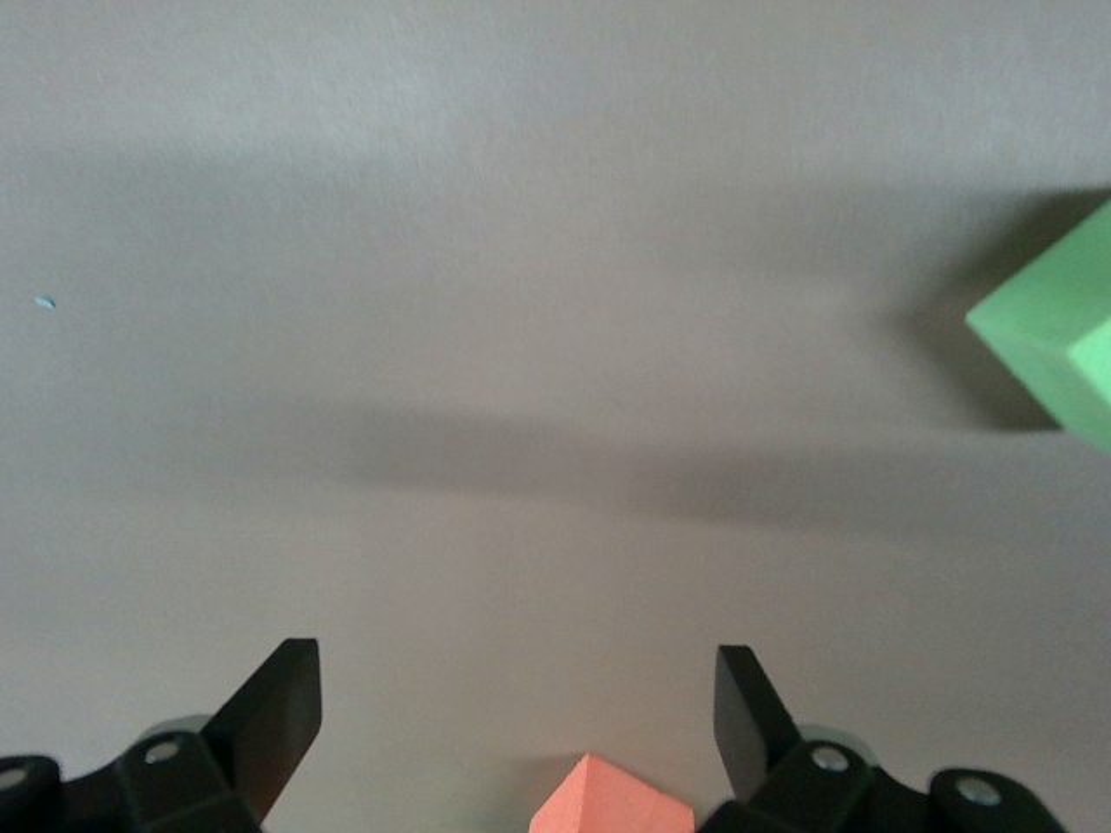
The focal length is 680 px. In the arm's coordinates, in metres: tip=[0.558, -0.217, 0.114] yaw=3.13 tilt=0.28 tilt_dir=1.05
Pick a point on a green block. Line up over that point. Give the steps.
Green block: pixel (1059, 339)
Going straight down, the gripper lands at: (575, 480)
Error right in the picture ≈ 0.142 m
Error up in the picture ≈ 0.072 m
Picture right, in the arm's axes = (cos(yaw), sin(yaw)) = (cos(3.13), sin(3.13)) = (-1.000, 0.012)
Picture up, in the arm's axes = (-sin(yaw), cos(yaw)) = (-0.012, -1.000)
Move = error right * picture right + error up * picture up = 0.142 * (-1.000, 0.012) + 0.072 * (-0.012, -1.000) = (-0.143, -0.070) m
Goal = tip + move = (0.558, -0.217) + (-0.143, -0.070) = (0.415, -0.287) m
Length of the move = sqrt((-0.143)^2 + (-0.070)^2) = 0.159 m
Lined up before moving (within 0.02 m)? 0.159 >= 0.02, so no
